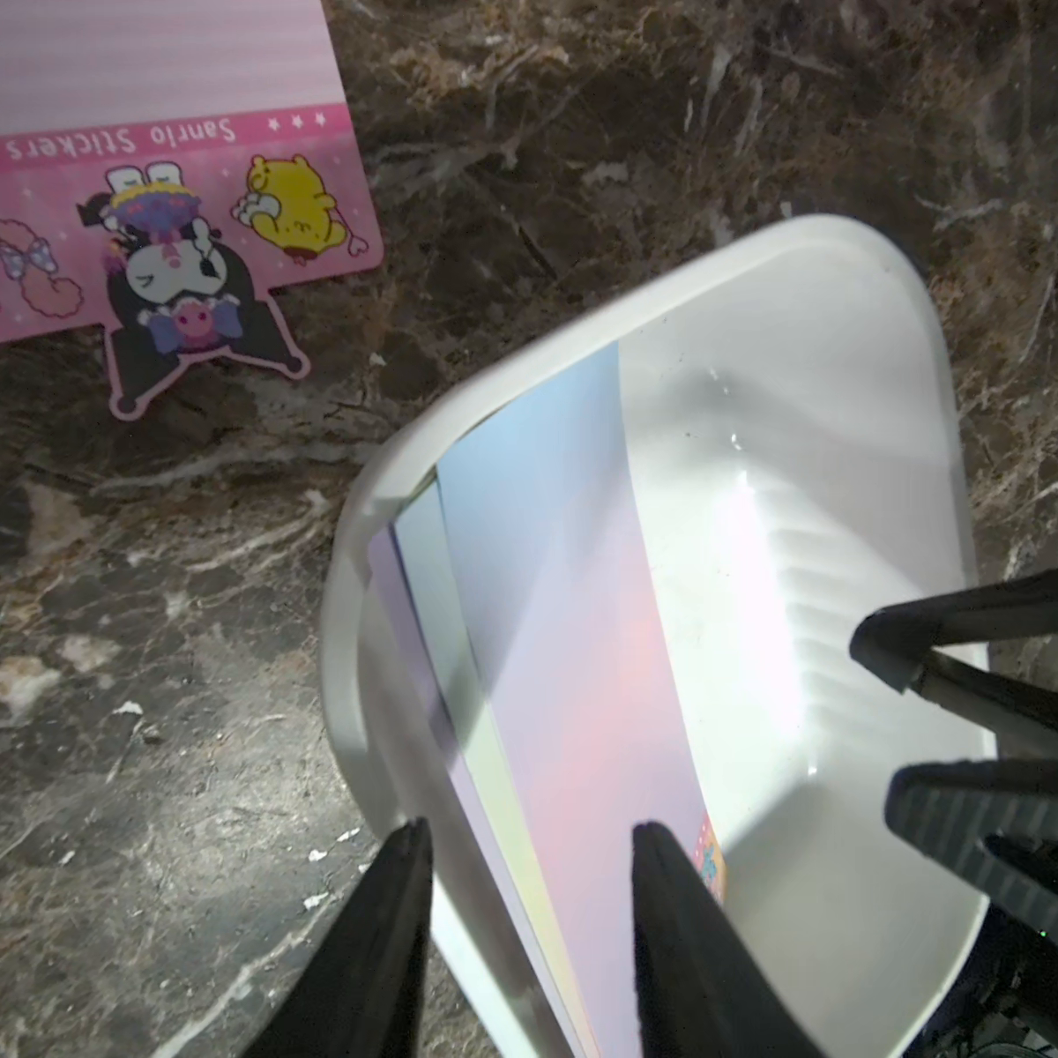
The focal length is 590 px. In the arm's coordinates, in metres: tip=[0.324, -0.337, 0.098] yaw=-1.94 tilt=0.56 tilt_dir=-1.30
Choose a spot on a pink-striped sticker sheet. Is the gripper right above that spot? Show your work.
Pink-striped sticker sheet: pixel (102, 163)
Where the gripper would land: (390, 665)
Offset right in the image ≈ -0.057 m
Offset up in the image ≈ 0.112 m
Image right, in the arm's axes = (cos(yaw), sin(yaw)) = (cos(-1.94), sin(-1.94)) = (-0.361, -0.933)
Image up, in the arm's axes = (-sin(yaw), cos(yaw)) = (0.933, -0.361)
Move = offset right × image right + offset up × image up = -0.057 × (-0.361, -0.933) + 0.112 × (0.933, -0.361) = (0.125, 0.013) m
Goal = tip + move = (0.324, -0.337) + (0.125, 0.013) = (0.449, -0.324) m
Distance to move = √(0.125² + 0.013²) = 0.126 m
Lined up (within 0.02 m)? 0.126 ≥ 0.02, so no
